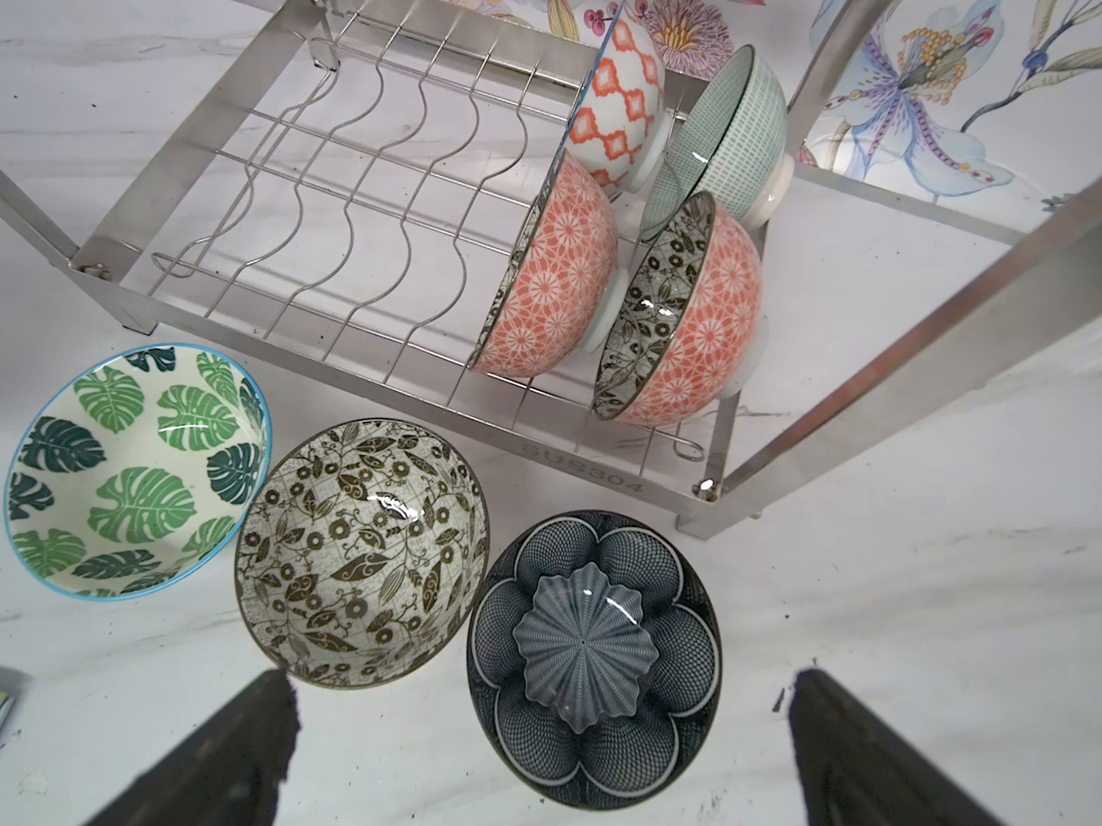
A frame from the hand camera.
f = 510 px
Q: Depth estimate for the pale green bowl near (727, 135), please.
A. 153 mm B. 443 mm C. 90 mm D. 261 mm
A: D
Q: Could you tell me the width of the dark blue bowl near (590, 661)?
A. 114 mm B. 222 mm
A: A
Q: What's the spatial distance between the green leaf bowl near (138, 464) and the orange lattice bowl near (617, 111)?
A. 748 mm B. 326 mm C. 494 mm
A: B
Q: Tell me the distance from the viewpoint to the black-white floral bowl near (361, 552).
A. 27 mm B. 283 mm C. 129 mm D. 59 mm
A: B
